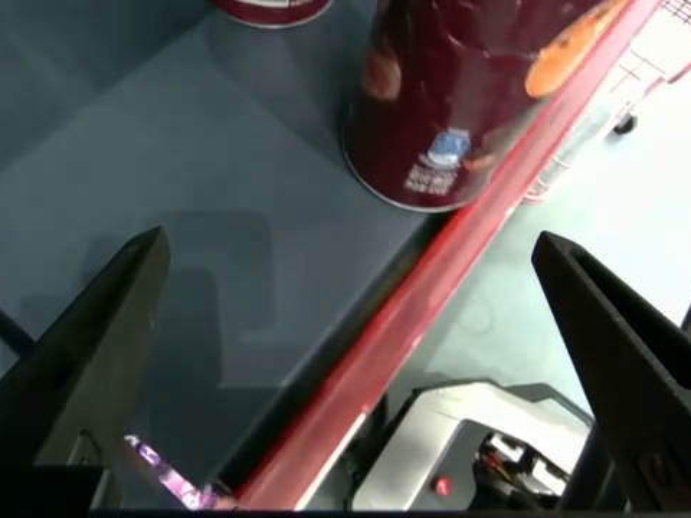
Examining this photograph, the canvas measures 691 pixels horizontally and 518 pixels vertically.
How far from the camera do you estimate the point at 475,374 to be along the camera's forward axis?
114.1 centimetres

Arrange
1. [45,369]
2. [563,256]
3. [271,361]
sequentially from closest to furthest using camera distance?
[45,369], [563,256], [271,361]

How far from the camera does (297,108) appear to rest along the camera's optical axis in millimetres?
211

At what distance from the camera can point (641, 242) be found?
1.365 m

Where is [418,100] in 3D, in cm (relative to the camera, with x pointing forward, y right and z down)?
(14.8, 2.2, -4.9)

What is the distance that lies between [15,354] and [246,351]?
7.8cm

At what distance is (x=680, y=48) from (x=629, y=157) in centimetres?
44.4

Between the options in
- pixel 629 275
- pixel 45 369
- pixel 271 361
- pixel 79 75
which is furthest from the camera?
pixel 629 275

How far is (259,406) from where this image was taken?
0.521 ft

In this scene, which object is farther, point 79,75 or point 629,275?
point 629,275

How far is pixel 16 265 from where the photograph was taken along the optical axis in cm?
16.5

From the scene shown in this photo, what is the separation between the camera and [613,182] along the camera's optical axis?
1.423m

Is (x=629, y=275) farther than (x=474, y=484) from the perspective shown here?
Yes

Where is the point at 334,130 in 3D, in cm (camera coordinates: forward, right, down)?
(20.9, -0.5, -5.6)

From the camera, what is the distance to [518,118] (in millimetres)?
156

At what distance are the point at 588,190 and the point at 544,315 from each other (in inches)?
16.12

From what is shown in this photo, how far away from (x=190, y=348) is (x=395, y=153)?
0.329ft

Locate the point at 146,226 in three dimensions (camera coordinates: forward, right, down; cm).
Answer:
(17.8, -7.7, -1.2)

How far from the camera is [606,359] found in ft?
0.330

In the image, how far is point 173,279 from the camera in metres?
0.172

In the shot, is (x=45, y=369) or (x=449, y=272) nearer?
(x=45, y=369)

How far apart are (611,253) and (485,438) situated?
702mm

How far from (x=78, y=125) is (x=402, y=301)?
0.151 metres
